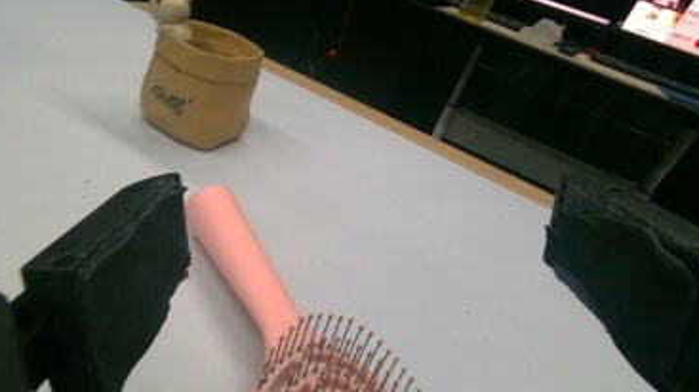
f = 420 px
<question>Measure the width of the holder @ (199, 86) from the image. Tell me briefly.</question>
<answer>A grasp on the holder @ (199, 86) requires a jaw opening of about 0.077 m.</answer>
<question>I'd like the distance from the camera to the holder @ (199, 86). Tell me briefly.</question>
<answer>The holder @ (199, 86) has a depth from the camera of 0.290 m.</answer>
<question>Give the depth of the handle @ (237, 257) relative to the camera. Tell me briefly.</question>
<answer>The handle @ (237, 257) sits 0.200 m from the camera.</answer>
